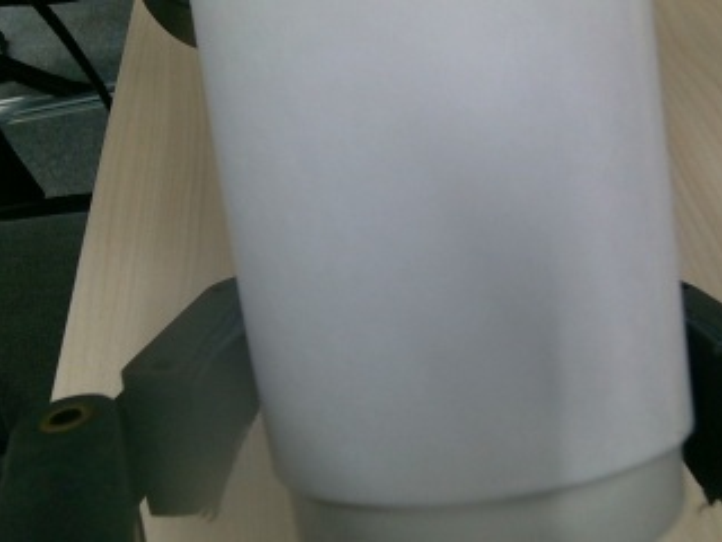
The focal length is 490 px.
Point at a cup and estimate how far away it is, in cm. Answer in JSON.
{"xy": [443, 251], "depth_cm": 6.0}
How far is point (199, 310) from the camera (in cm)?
8.3
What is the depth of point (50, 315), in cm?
31.1
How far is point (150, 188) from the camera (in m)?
0.275
